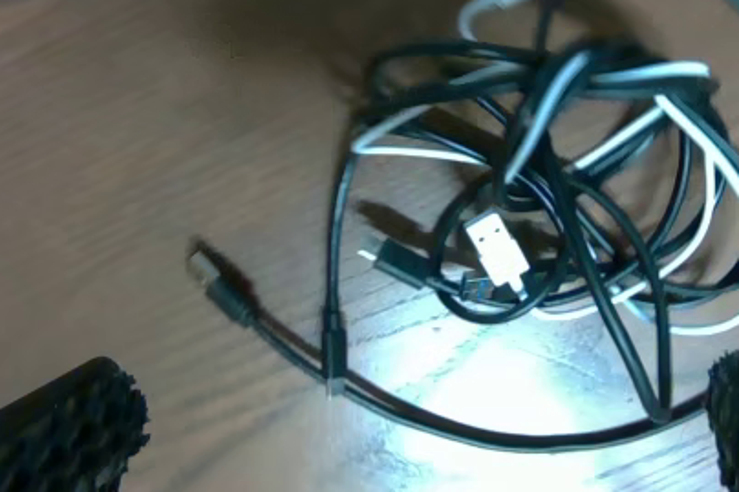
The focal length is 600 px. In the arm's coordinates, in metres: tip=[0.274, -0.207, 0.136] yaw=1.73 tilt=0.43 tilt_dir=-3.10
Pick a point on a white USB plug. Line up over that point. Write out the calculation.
White USB plug: at (498, 247)
Spot straight below the gripper: (403, 263)
Offset right in the image ~ 0.032 m
Offset up in the image ~ 0.008 m
Image right, in the arm's axes = (cos(yaw), sin(yaw)) = (cos(1.73), sin(1.73)) = (-0.159, 0.987)
Image up, in the arm's axes = (-sin(yaw), cos(yaw)) = (-0.987, -0.159)
Move = offset right * image right + offset up * image up = 0.032 * (-0.159, 0.987) + 0.008 * (-0.987, -0.159) = (-0.013, 0.030) m
New position = tip + move = (0.274, -0.207) + (-0.013, 0.030) = (0.261, -0.177) m
Distance to move = sqrt((-0.013)**2 + 0.030**2) = 0.033 m
Lined up to begin with (within 0.02 m)? 0.033 >= 0.02, so no
